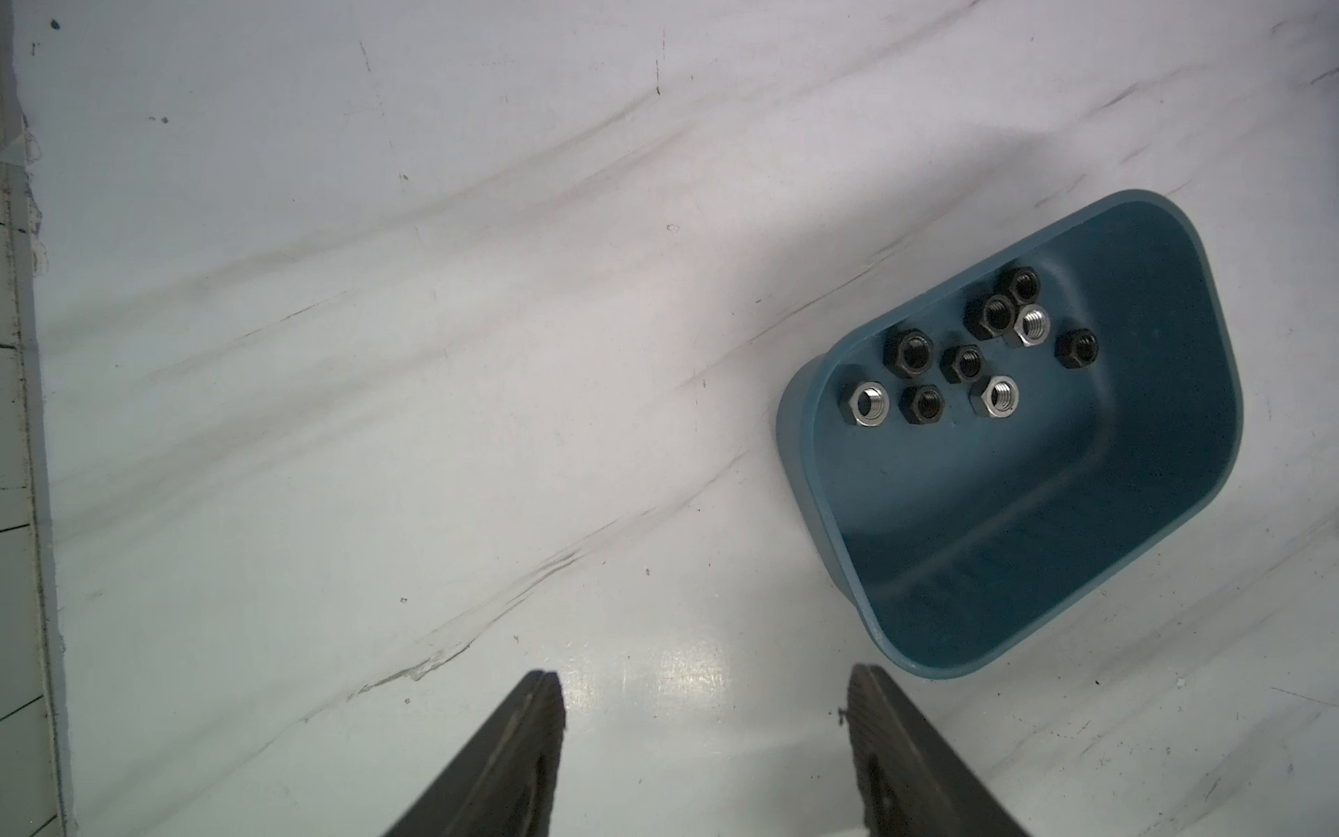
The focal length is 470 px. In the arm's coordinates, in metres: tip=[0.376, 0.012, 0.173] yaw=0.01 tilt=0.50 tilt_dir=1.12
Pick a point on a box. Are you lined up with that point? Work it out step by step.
Box: pixel (1016, 580)
Where the gripper would land: (621, 515)
Offset right in the picture ≈ 0.224 m
Offset up in the picture ≈ -0.040 m
Picture right, in the arm's axes = (cos(yaw), sin(yaw)) = (cos(0.01), sin(0.01)) = (1.000, 0.010)
Picture up, in the arm's axes = (-sin(yaw), cos(yaw)) = (-0.010, 1.000)
Move = offset right * picture right + offset up * picture up = 0.224 * (1.000, 0.010) + (-0.040) * (-0.010, 1.000) = (0.224, -0.038) m
Target = tip + move = (0.376, 0.012) + (0.224, -0.038) = (0.600, -0.026) m
Length of the move = sqrt(0.224^2 + (-0.038)^2) = 0.227 m
Lined up (within 0.02 m)? 0.227 >= 0.02, so no
